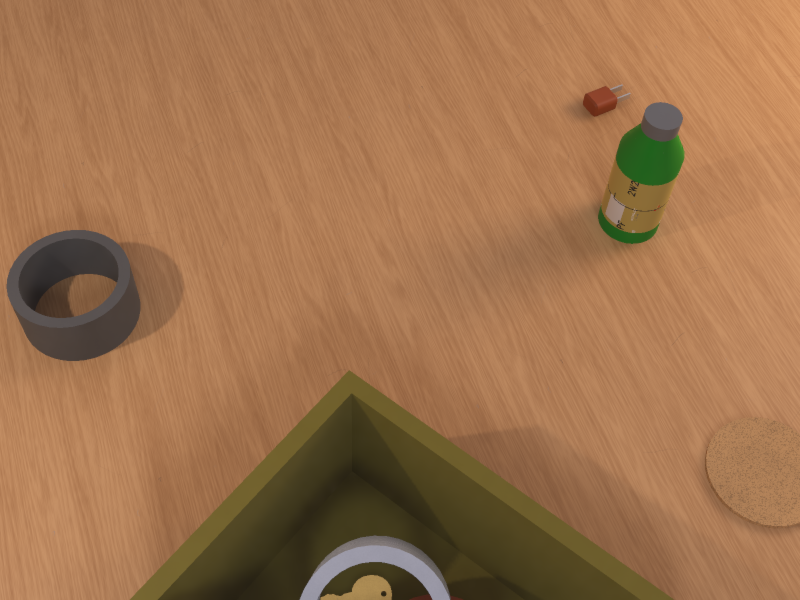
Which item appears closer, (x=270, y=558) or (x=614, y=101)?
(x=270, y=558)

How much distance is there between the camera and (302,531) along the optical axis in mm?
750

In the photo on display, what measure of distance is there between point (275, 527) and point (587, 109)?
0.519 m

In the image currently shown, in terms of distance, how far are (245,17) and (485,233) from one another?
1.167 feet

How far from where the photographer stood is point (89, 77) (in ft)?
3.296

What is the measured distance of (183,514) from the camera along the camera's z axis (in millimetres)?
757

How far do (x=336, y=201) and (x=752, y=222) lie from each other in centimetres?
37.0

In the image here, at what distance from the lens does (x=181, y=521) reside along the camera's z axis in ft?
2.474

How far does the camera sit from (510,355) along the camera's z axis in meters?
0.844

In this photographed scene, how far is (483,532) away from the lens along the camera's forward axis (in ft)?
2.280

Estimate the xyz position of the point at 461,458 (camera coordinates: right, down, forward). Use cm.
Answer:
(3.9, 9.9, 65.8)

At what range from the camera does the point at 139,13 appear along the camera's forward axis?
1058mm

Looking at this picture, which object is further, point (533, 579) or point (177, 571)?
point (533, 579)

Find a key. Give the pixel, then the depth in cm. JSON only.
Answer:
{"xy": [365, 590], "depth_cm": 72.4}

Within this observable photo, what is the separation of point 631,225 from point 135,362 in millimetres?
426

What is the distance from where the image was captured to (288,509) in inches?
27.78

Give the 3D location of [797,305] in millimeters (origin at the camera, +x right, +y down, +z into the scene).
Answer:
(334, 5, 882)

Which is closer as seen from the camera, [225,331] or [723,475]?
[723,475]
